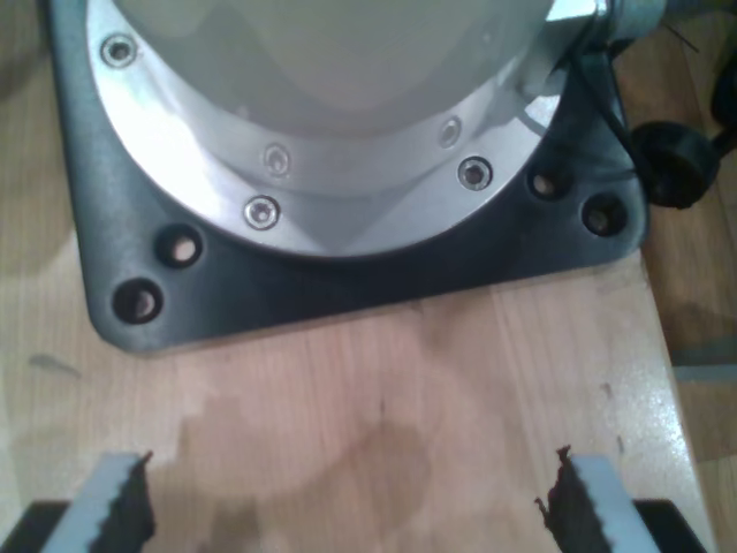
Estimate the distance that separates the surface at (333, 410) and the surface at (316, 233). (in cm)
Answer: 4.6
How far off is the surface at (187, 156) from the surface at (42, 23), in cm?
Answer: 6.2
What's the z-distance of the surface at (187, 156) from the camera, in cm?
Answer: 17.0
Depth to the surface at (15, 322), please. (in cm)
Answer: 17.9
